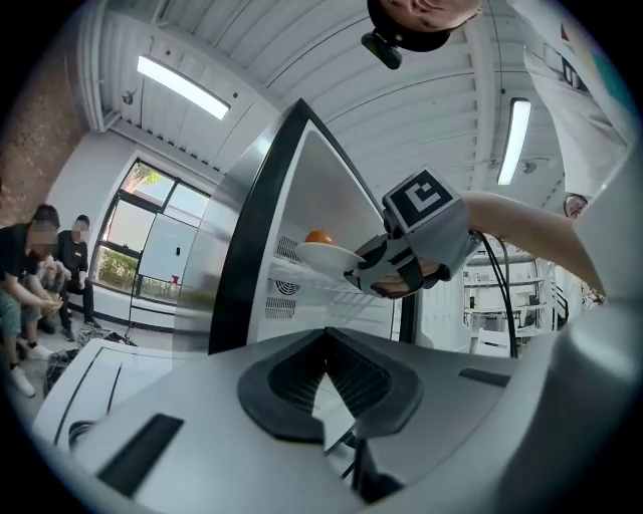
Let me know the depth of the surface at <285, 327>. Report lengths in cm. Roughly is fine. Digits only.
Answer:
36
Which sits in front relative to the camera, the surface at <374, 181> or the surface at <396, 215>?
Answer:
surface at <396, 215>
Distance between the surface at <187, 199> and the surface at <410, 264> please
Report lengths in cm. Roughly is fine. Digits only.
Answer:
351
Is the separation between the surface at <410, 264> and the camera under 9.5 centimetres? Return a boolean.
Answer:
false
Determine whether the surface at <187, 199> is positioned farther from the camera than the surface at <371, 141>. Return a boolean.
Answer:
true
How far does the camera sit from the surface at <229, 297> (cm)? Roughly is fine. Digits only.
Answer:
8
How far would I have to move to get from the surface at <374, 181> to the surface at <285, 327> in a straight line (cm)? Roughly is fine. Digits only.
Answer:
252
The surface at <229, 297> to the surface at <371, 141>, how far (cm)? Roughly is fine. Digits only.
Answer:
216
